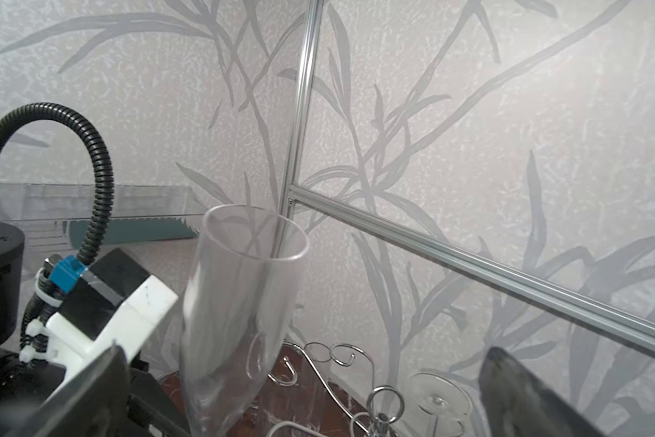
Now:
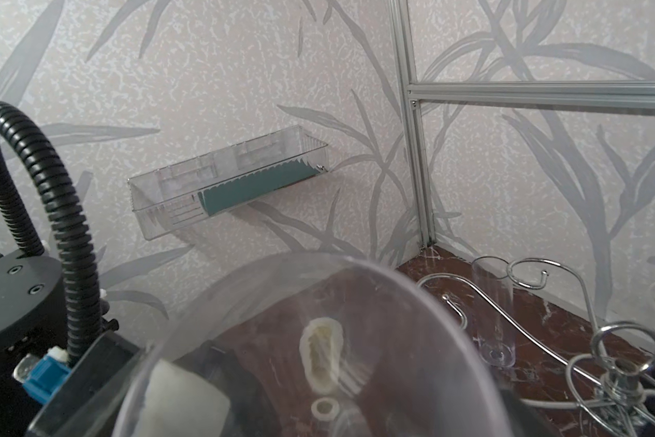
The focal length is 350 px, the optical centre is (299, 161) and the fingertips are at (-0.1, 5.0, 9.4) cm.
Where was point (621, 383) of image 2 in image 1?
[378, 430]
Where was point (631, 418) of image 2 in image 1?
out of view
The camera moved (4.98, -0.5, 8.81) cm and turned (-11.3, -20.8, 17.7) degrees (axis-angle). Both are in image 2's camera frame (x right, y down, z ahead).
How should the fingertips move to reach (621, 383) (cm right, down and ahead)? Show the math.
Same point in image 1: (378, 430)
Lens distortion: small, but non-square pixels can throw off triangulation
Depth ≈ 20.3 cm
Right of the camera ≈ 18.8 cm
Down from the camera ≈ 12.1 cm
Offset = (right, down, depth) - fingertips = (18.8, 12.1, 20.3) - (-0.1, 5.0, 9.4) = (18.9, 7.1, 10.9) cm
Between the fingers? no
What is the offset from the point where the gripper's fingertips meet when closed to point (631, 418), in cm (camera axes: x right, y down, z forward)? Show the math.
Same point in image 1: out of view, so can't triangulate
Depth ≈ 21.0 cm
Right of the camera ≈ 20.0 cm
Down from the camera ≈ 14.4 cm
Offset = (right, down, depth) - fingertips = (20.0, 14.4, 21.0) - (-0.1, 5.0, 9.4) = (20.1, 9.4, 11.6) cm
Between the fingers? no
